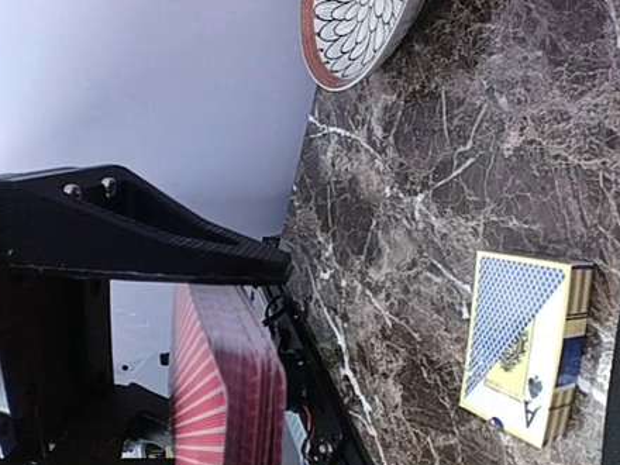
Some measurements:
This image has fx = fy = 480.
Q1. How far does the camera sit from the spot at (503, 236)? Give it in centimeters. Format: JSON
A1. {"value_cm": 26.0}

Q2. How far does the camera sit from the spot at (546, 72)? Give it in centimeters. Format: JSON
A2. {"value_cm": 22.8}

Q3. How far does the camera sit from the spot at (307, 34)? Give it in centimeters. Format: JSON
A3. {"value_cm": 44.2}

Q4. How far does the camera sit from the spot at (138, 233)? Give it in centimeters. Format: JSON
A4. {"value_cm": 11.4}

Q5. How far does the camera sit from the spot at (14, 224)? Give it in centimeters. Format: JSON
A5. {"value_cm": 10.5}

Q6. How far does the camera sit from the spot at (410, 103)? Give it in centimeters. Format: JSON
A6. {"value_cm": 34.6}

